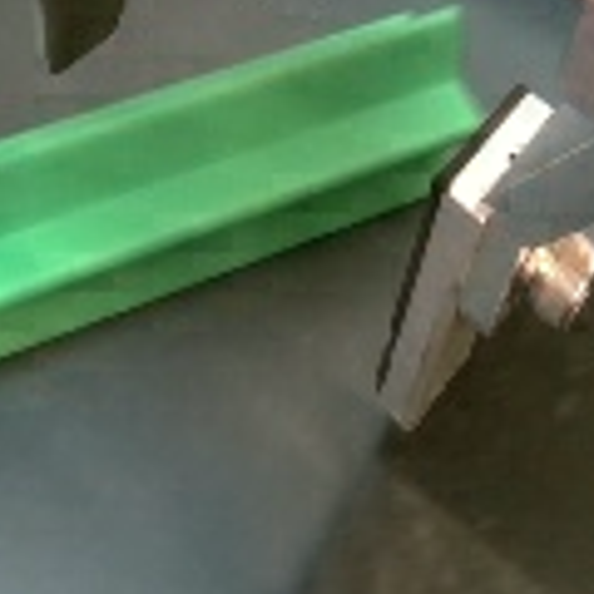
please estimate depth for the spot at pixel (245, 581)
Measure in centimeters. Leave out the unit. 14.5
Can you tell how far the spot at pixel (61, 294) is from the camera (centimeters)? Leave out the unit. 15.5
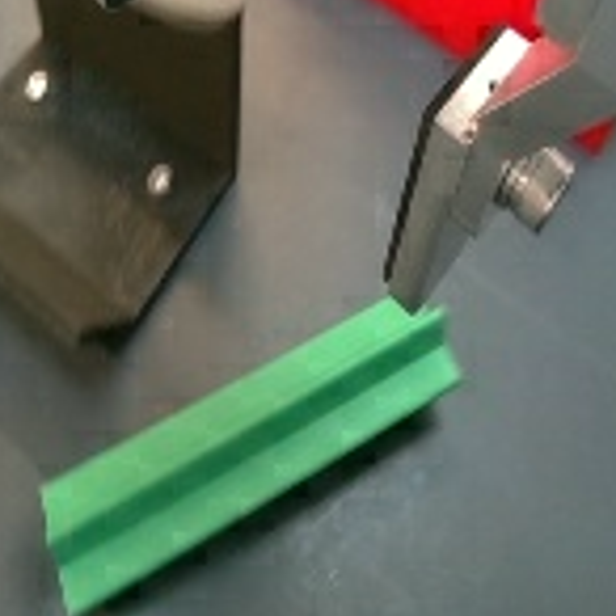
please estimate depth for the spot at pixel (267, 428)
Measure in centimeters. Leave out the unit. 23.2
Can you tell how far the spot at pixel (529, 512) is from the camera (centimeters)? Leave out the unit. 26.0
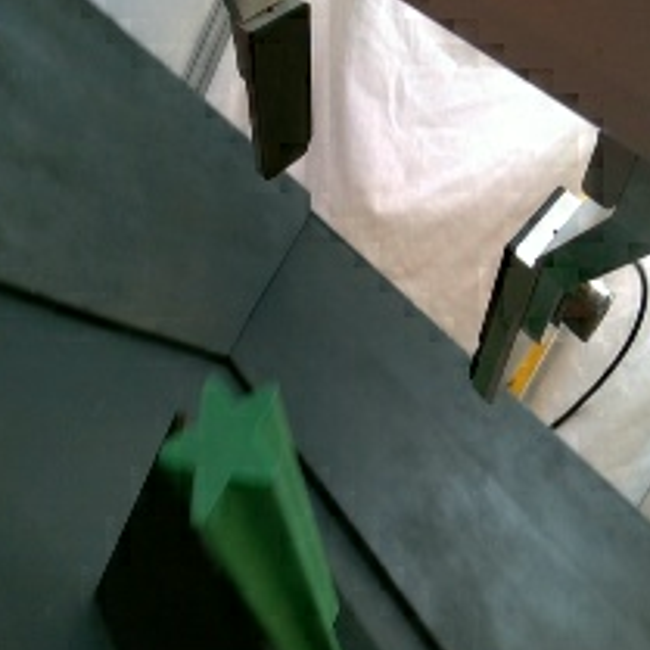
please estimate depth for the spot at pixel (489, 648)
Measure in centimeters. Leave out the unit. 34.2
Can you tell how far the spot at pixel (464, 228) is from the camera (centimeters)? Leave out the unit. 62.8
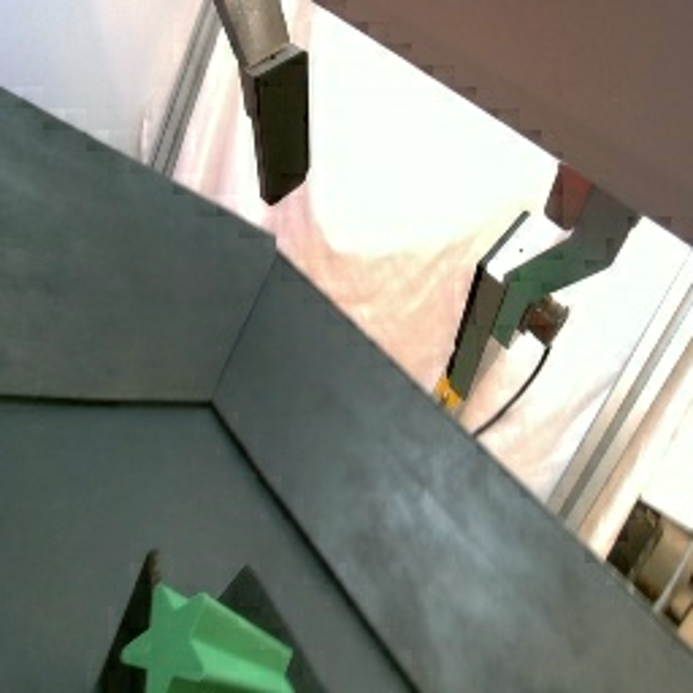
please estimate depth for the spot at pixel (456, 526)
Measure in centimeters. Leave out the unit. 44.5
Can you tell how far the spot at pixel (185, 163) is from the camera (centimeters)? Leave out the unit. 95.4
